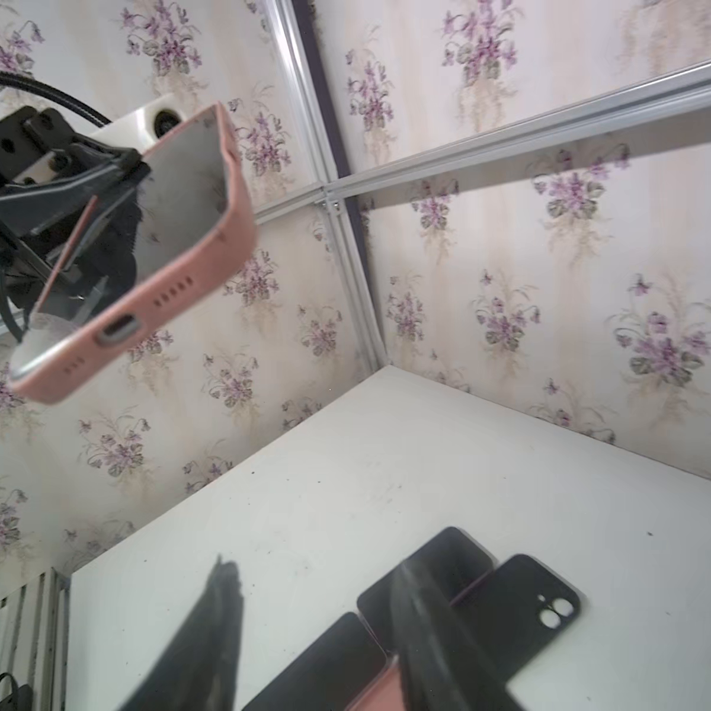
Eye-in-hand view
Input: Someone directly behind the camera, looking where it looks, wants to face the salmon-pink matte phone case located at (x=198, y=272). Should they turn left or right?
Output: Left
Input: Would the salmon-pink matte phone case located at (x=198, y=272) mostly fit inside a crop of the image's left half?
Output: Yes
